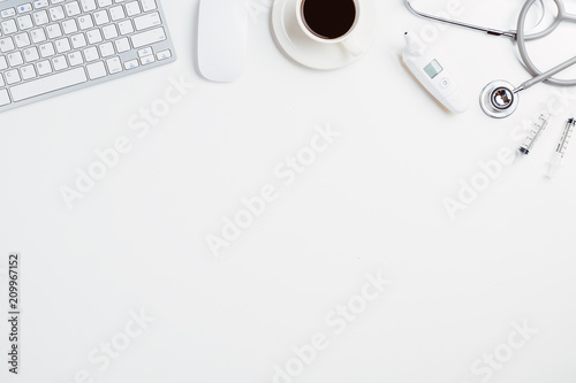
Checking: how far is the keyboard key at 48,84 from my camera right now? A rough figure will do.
approximately 97 cm
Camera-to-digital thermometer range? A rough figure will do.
approximately 96 cm
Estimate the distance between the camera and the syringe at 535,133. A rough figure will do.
approximately 100 cm
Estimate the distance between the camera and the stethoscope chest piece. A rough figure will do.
approximately 100 cm
